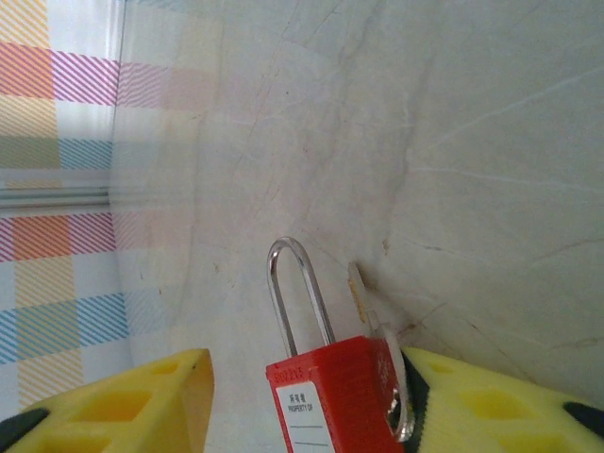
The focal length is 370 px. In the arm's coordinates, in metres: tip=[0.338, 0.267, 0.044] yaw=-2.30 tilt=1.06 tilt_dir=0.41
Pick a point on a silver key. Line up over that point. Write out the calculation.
Silver key: pixel (363, 301)
Spot straight below the gripper: (373, 346)
Gap right in the picture ≈ -0.009 m
Gap up in the picture ≈ 0.010 m
Picture right, in the arm's axes = (cos(yaw), sin(yaw)) = (cos(-2.30), sin(-2.30)) = (-0.666, -0.746)
Picture up, in the arm's axes = (-sin(yaw), cos(yaw)) = (0.746, -0.666)
Move = gap right · picture right + gap up · picture up = -0.009 · (-0.666, -0.746) + 0.010 · (0.746, -0.666) = (0.013, 0.000) m
Goal = tip + move = (0.338, 0.267) + (0.013, 0.000) = (0.351, 0.267) m
Distance to move = √(0.013² + 0.000²) = 0.013 m
Already lined up (within 0.02 m)? 0.013 < 0.02, so yes
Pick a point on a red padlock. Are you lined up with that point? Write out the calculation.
Red padlock: pixel (336, 395)
Spot straight below the gripper: (373, 346)
Gap right in the picture ≈ -0.004 m
Gap up in the picture ≈ -0.013 m
Picture right, in the arm's axes = (cos(yaw), sin(yaw)) = (cos(-2.30), sin(-2.30)) = (-0.666, -0.746)
Picture up, in the arm's axes = (-sin(yaw), cos(yaw)) = (0.746, -0.666)
Move = gap right · picture right + gap up · picture up = -0.004 · (-0.666, -0.746) + (-0.013) · (0.746, -0.666) = (-0.007, 0.012) m
Goal = tip + move = (0.338, 0.267) + (-0.007, 0.012) = (0.331, 0.279) m
Distance to move = √((-0.007)² + 0.012²) = 0.014 m
Lined up (within 0.02 m)? 0.014 < 0.02, so yes
